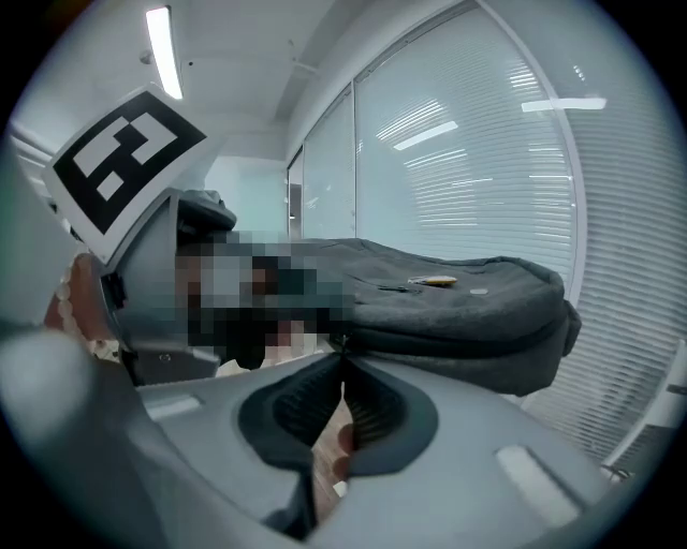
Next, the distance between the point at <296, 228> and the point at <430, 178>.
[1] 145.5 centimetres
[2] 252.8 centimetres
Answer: [2]
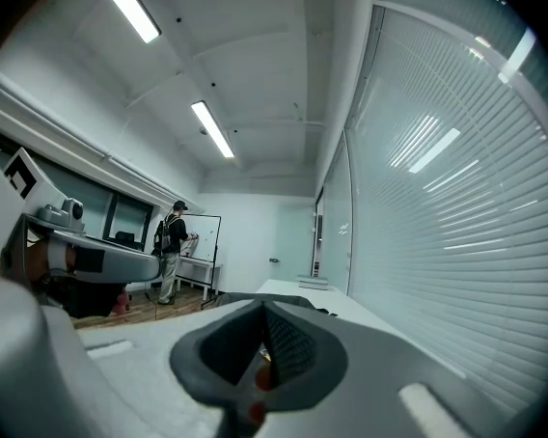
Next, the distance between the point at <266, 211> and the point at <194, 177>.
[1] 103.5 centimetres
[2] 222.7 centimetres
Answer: [2]
